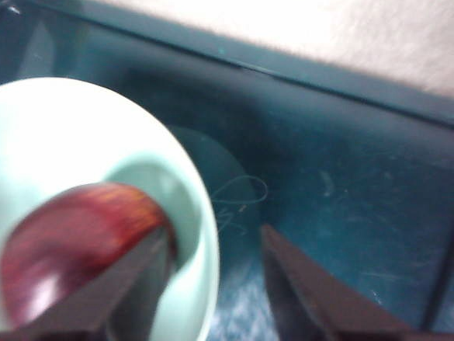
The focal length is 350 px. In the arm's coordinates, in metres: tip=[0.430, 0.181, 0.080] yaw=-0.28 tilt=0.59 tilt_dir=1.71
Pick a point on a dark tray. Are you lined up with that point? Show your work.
Dark tray: at (335, 156)
Going straight down, the gripper lands at: (214, 237)
Error right in the picture ≈ 0.045 m
Error up in the picture ≈ 0.033 m
Picture right, in the arm's axes = (cos(yaw), sin(yaw)) = (cos(-0.28), sin(-0.28)) = (0.961, -0.276)
Picture up, in the arm's axes = (-sin(yaw), cos(yaw)) = (0.276, 0.961)
Move = error right × picture right + error up × picture up = 0.045 × (0.961, -0.276) + 0.033 × (0.276, 0.961) = (0.052, 0.019) m
Target = tip + move = (0.430, 0.181) + (0.052, 0.019) = (0.482, 0.200) m
Length of the move = √(0.052² + 0.019²) = 0.055 m
Lined up (within 0.02 m)? 0.055 ≥ 0.02, so no
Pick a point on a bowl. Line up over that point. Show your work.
Bowl: at (39, 138)
Going straight down, the gripper lands at: (214, 237)
Error right in the picture ≈ -0.072 m
Error up in the picture ≈ 0.038 m
Picture right, in the arm's axes = (cos(yaw), sin(yaw)) = (cos(-0.28), sin(-0.28)) = (0.961, -0.276)
Picture up, in the arm's axes = (-sin(yaw), cos(yaw)) = (0.276, 0.961)
Move = error right × picture right + error up × picture up = -0.072 × (0.961, -0.276) + 0.038 × (0.276, 0.961) = (-0.059, 0.056) m
Target = tip + move = (0.430, 0.181) + (-0.059, 0.056) = (0.371, 0.237) m
Length of the move = √((-0.059)² + 0.056²) = 0.081 m
Already lined up (within 0.02 m)? 0.081 ≥ 0.02, so no
